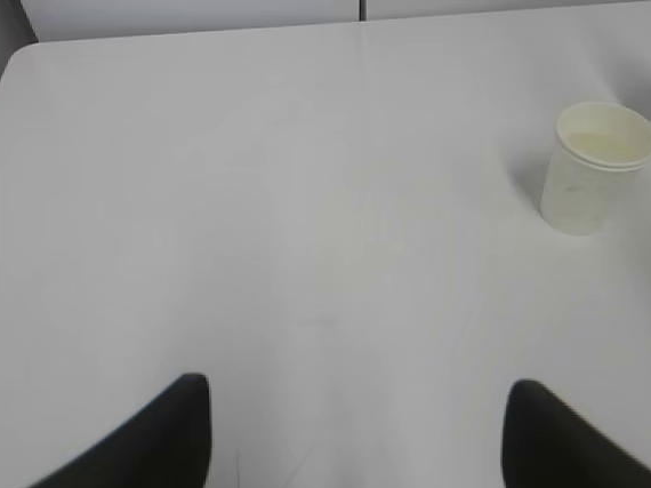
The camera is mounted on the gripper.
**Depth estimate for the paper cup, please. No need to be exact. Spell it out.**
three hundred ninety-two millimetres

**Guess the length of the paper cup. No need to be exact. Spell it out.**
one hundred millimetres

